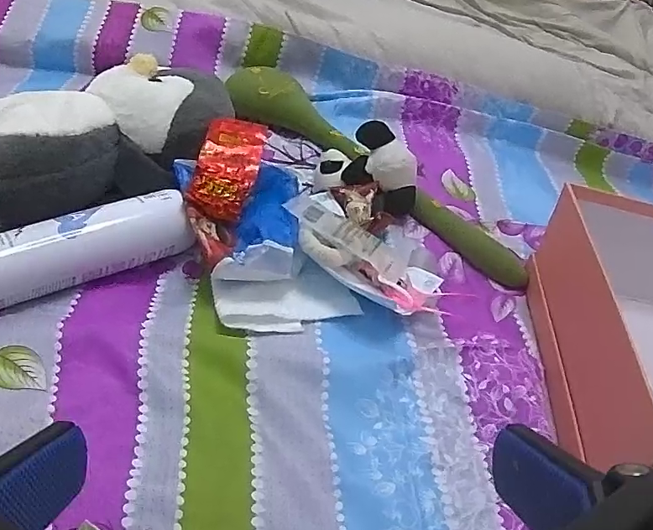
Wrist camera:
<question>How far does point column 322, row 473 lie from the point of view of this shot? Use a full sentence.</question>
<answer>Along the camera's viewing axis, point column 322, row 473 is 0.415 m out.</answer>
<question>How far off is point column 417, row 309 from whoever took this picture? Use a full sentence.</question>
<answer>The distance between the lens and point column 417, row 309 is 0.536 m.</answer>
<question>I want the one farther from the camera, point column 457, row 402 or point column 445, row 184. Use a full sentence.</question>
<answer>Between point column 457, row 402 and point column 445, row 184, the one lying at greater depth is point column 445, row 184.</answer>
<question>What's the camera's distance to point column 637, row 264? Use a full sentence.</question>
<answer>Point column 637, row 264 has a depth from the camera of 0.608 m.</answer>
